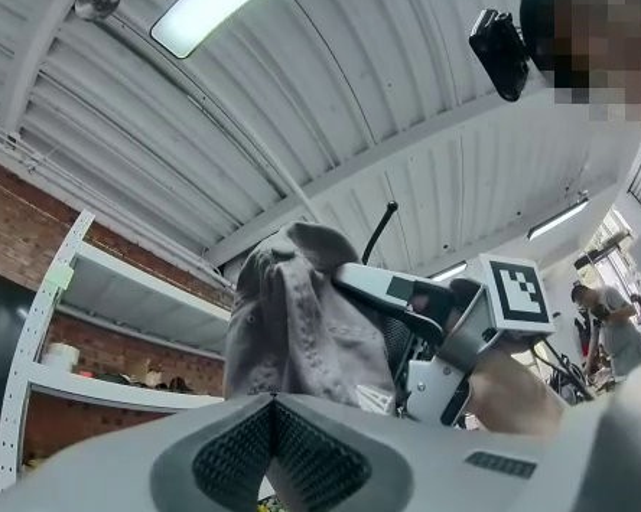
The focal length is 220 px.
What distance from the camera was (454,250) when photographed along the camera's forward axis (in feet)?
9.599

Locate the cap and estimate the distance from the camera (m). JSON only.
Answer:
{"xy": [298, 322], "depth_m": 0.126}

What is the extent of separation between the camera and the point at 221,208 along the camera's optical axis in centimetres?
170.2

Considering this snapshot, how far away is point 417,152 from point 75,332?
240.0cm

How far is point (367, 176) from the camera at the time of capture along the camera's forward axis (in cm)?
158.3

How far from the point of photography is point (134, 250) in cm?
123.0

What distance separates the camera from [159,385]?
2.049 ft

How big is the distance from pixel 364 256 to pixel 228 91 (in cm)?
130.9

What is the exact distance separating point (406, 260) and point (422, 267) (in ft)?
1.124

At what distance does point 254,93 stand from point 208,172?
647mm

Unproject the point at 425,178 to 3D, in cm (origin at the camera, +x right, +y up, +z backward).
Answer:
(94.1, 69.9, -192.5)

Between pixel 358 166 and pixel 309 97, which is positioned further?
pixel 358 166

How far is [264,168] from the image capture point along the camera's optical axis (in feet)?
5.109

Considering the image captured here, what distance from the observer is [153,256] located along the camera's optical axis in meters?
1.368

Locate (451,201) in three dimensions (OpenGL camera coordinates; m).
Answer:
(1.357, 0.583, -2.207)

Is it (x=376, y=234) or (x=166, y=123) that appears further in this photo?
(x=166, y=123)

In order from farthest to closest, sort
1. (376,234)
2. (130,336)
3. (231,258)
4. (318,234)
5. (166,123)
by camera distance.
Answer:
(231,258), (166,123), (130,336), (376,234), (318,234)

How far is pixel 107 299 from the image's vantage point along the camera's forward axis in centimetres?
67.3
